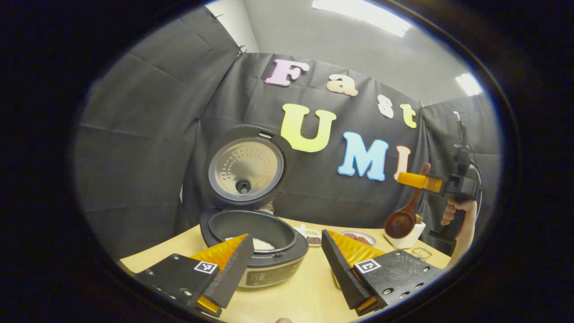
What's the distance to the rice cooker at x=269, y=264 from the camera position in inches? Estimated at 7.6 inches.
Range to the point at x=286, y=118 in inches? It's 35.4 inches away.
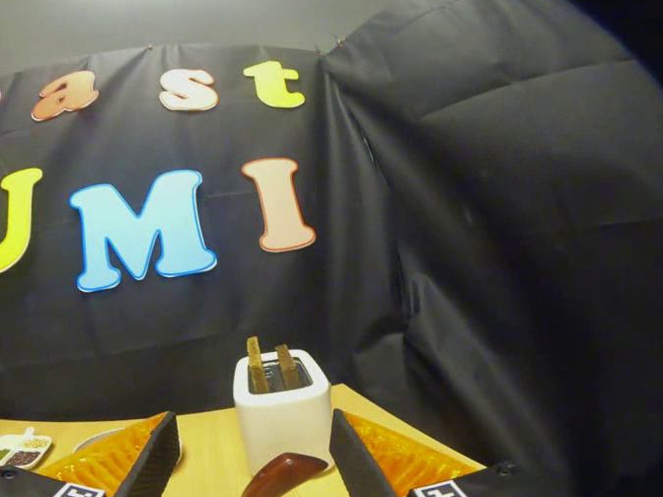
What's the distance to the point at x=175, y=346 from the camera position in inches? Estimated at 25.3 inches.
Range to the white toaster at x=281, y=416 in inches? It's 12.4 inches away.
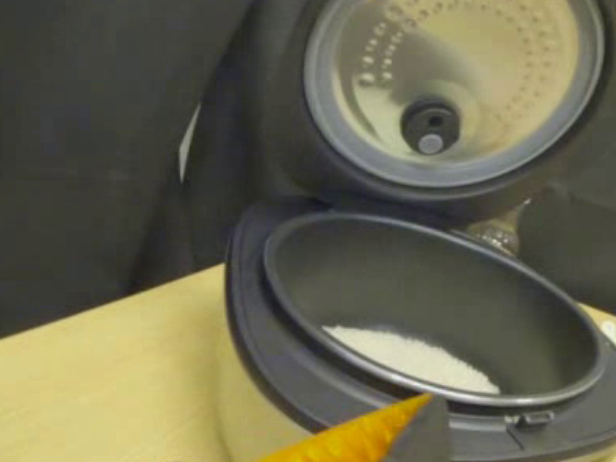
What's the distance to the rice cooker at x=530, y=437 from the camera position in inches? Estimated at 7.7 inches.
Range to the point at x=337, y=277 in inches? It's 14.7 inches away.
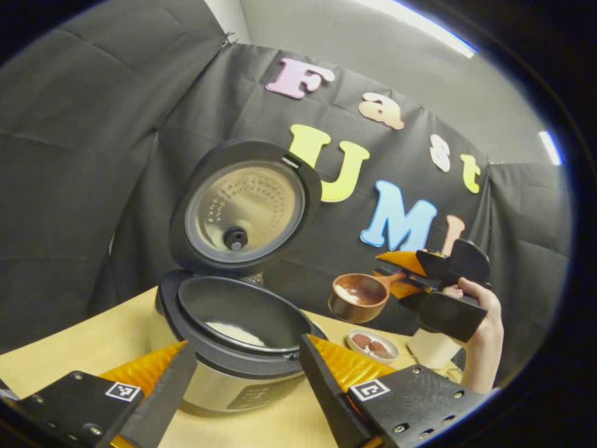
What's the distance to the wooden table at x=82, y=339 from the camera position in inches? Estimated at 6.4 inches.
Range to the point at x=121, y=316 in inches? It's 11.3 inches away.
